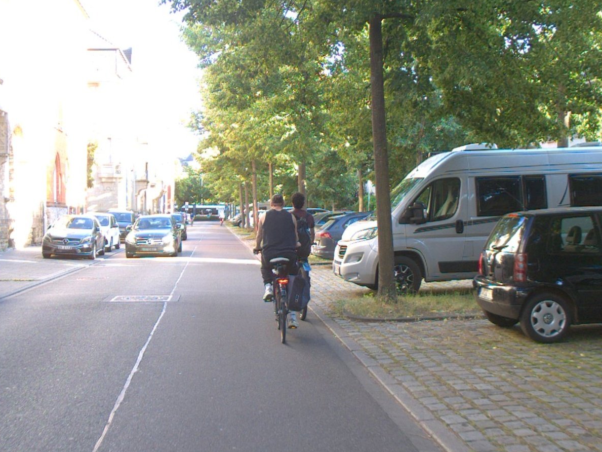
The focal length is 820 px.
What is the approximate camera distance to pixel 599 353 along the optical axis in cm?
837

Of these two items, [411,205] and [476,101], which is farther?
[411,205]

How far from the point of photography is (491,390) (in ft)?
22.7

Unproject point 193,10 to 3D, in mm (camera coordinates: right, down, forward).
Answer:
(-1454, -2773, 10967)

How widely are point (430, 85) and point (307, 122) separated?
11614mm

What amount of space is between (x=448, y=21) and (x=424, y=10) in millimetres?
948

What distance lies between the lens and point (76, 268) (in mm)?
22898

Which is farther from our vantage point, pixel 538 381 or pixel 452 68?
pixel 452 68

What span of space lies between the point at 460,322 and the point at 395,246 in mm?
3376

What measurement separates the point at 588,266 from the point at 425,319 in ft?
8.27

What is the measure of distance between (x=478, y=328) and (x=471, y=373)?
9.27ft

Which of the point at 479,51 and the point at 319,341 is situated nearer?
the point at 319,341

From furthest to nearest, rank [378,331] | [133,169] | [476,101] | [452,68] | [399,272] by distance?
1. [133,169]
2. [399,272]
3. [476,101]
4. [452,68]
5. [378,331]

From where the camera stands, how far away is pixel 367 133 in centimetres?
1391

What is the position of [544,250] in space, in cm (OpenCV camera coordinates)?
(272, 26, 938)

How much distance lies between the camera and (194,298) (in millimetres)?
14032

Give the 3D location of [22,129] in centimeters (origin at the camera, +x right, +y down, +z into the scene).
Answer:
(-1100, -364, 3163)

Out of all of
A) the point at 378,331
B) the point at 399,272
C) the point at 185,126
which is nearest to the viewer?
the point at 378,331

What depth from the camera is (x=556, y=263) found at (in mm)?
9418

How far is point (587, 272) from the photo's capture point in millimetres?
9446

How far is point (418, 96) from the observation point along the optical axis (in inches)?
461

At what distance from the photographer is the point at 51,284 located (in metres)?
17.5

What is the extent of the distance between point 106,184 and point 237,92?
45221 millimetres
